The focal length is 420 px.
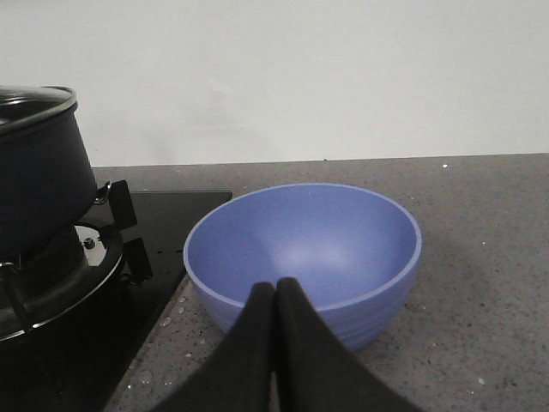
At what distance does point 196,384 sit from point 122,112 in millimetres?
584

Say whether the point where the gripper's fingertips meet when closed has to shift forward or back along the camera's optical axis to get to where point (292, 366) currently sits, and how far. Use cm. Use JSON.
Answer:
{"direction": "back", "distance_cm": 4.3}

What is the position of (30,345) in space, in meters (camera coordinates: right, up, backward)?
(-0.175, -0.105, -0.300)

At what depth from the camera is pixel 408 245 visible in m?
0.263

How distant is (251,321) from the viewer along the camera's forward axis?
0.089 metres

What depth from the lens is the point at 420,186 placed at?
0.471 m

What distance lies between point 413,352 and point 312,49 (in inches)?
14.97

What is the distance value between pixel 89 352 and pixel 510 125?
1.710 ft

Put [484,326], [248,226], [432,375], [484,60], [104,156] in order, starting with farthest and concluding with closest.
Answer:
[104,156] → [484,60] → [248,226] → [484,326] → [432,375]

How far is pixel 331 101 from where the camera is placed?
54.7 cm

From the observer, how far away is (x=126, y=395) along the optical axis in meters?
0.260

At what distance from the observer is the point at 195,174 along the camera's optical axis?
0.571 m

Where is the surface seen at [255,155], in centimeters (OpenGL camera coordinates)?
(-3.2, 5.9, -59.6)

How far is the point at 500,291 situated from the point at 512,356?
0.062m

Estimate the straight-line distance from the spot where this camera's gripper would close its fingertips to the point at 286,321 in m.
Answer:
0.029

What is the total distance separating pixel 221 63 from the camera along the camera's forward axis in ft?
1.782

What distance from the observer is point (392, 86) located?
52.7 cm

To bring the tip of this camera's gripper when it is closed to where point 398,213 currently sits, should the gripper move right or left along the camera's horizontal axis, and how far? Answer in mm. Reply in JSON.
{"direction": "right", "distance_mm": 82}

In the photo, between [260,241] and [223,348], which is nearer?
[223,348]

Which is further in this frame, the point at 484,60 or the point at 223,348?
the point at 484,60

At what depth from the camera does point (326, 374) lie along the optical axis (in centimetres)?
7.0

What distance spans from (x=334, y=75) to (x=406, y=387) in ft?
1.276

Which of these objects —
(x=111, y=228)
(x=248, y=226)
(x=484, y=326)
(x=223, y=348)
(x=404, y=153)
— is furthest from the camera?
(x=404, y=153)

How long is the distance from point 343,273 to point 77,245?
23.1cm

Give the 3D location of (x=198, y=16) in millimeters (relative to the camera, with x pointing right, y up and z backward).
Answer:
(-98, 223, -522)

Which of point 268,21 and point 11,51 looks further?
point 11,51

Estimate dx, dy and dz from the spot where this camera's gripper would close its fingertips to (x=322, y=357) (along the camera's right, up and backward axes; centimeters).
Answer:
(0.7, 0.3, 4.2)
